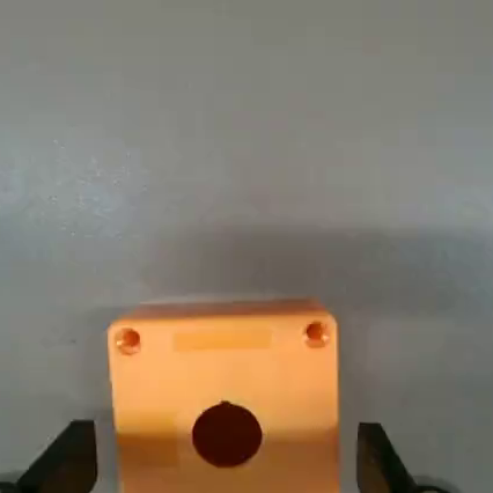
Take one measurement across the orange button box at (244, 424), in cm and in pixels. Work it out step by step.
Physical size ~ 7.1 cm
Endpoints: (115, 430), (338, 421)
Apparent size = sqrt((338 - 115)**2 + (430 - 421)**2) = 223 px
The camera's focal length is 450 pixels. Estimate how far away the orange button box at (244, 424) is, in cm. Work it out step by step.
Distance from the camera = focal length * physical size / apparent size = 450 * 7.1 / 223 = 14.3 cm
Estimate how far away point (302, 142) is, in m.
0.162
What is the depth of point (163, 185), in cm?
16.2
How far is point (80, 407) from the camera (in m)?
0.171
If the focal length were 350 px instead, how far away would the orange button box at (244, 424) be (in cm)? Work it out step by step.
Distance from the camera = focal length * physical size / apparent size = 350 * 7.1 / 223 = 11.1 cm
